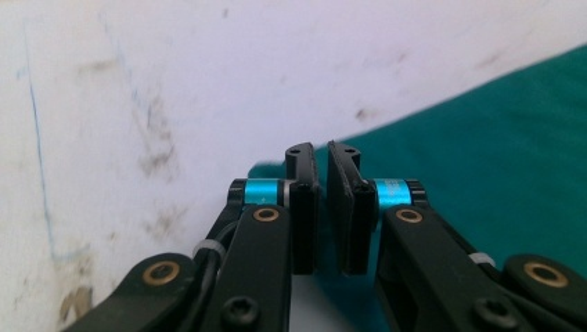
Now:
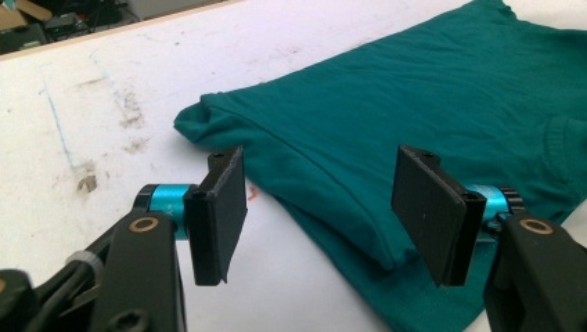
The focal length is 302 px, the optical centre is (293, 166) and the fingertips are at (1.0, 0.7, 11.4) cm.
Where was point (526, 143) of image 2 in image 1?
out of view
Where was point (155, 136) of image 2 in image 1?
[197, 204]
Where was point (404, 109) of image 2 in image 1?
out of view
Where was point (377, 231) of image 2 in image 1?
out of view
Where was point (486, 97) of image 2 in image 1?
out of view
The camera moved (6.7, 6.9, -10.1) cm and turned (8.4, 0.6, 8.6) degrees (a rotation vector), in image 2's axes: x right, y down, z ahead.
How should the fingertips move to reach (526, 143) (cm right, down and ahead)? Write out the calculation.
In image 1: out of view, so can't triangulate
Depth by eye ≈ 18.9 cm
Right of the camera ≈ 14.8 cm
Down from the camera ≈ -1.5 cm
From the fingertips = (right, down, depth) - fingertips = (14.8, -1.5, 18.9) - (1.0, 0.7, 11.4) = (13.8, -2.2, 7.5) cm
If I closed now, would that point be between the fingertips? no
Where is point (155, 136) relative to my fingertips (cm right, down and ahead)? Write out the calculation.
In image 1: (197, 204)
Lens distortion: small
Without the rotation = (197, 204) rotated by (-8.4, -0.6, -8.6) degrees = (201, 265)
Disparity in y = 265 - 136 = 129 px
Pixels from centre = 265 - 166 = 99 px
Depth = (focal length * move down - pixels from centre * move ahead) / disparity = (302 * 6.9 - 99 * (-10.1)) / 129 = (2083.8 - (-999.9)) / 129 = 3083.7 / 129 = 23.9 cm
Right of the camera = (x - centre x) * depth / focal length = (155 - 293) * 23.9 / 302 = -10.9 cm
Down from the camera = (y - centre y) * depth / focal length = (136 - 166) * 23.9 / 302 = -2.4 cm
From the fingertips = (right, down, depth) - fingertips = (-10.9, -2.4, 23.9) - (1.0, 0.7, 11.4) = (-11.9, -3.1, 12.5) cm
If I closed now, would that point be between the fingertips? no
